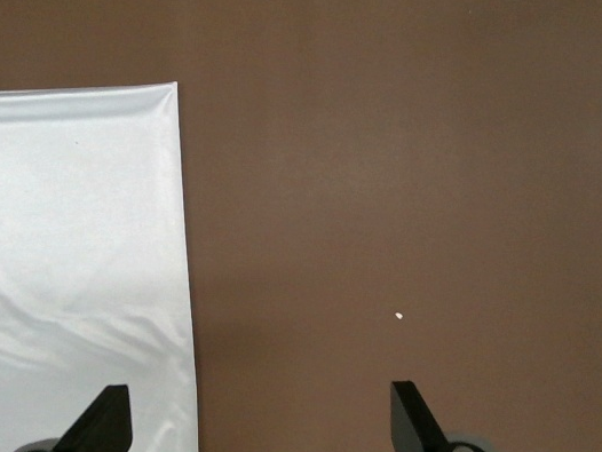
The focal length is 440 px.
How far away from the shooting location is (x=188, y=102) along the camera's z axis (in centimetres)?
63.3

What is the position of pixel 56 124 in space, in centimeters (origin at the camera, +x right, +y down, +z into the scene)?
(-35.0, -14.6, 62.2)

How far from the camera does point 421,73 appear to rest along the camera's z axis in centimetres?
64.8

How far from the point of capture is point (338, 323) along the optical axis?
650mm

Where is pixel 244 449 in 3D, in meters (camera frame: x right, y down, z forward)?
(-0.084, 0.330, 0.647)

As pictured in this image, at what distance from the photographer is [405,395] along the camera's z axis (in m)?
0.137

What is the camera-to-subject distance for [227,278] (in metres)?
0.641

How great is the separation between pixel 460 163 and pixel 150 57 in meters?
0.475

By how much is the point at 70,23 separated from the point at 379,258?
0.559 meters

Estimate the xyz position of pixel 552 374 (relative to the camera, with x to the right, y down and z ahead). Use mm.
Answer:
(377, 224, 667)

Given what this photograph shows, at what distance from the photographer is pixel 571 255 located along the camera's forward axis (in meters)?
0.665

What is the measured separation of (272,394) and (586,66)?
26.36 inches

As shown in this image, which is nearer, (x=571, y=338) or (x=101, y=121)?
(x=101, y=121)

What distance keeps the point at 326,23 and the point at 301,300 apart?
1.323 feet

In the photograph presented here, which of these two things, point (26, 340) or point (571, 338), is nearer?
point (26, 340)

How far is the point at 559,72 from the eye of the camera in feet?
2.159

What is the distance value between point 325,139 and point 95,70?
0.345m

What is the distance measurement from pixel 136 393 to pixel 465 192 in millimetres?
562

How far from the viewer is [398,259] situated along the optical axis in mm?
653

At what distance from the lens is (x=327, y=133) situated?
64.4 cm
